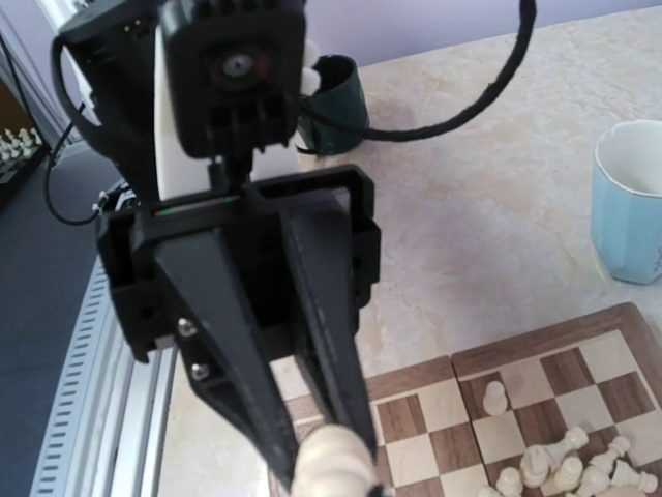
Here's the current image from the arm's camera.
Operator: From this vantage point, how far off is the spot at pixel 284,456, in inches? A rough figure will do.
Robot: 5 inches.
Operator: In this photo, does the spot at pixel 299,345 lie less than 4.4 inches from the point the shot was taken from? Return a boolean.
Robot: False
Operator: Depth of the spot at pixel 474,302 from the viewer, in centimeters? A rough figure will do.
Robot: 42 centimeters.
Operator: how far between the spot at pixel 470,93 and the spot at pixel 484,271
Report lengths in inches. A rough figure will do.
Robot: 11 inches.
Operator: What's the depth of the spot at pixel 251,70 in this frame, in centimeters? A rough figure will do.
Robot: 13 centimeters.
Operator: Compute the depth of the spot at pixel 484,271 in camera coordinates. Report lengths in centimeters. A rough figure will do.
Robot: 44 centimeters.
